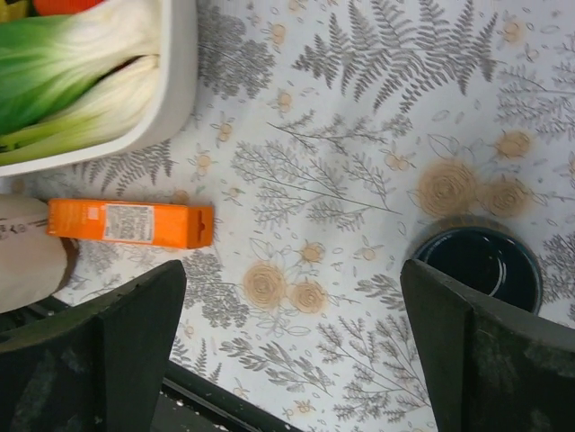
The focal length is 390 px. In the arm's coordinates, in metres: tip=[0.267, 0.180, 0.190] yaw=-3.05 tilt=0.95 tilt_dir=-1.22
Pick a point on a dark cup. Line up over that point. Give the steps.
Dark cup: pixel (469, 247)
Spot straight below the gripper: (369, 248)
Gap right in the image ≈ 0.075 m
Gap up in the image ≈ 0.000 m
Image right, in the arm's axes = (cos(yaw), sin(yaw)) = (cos(-3.05), sin(-3.05)) = (-0.996, -0.091)
Image up, in the arm's axes = (-sin(yaw), cos(yaw)) = (0.091, -0.996)
Move = gap right * image right + gap up * image up = 0.075 * (-0.996, -0.091) + 0.000 * (0.091, -0.996) = (-0.075, -0.007) m
Goal = tip + move = (0.267, 0.180) + (-0.075, -0.007) = (0.192, 0.173) m
Distance to move = sqrt((-0.075)^2 + (-0.007)^2) = 0.075 m
Lined up to begin with (within 0.02 m)? 0.075 >= 0.02, so no
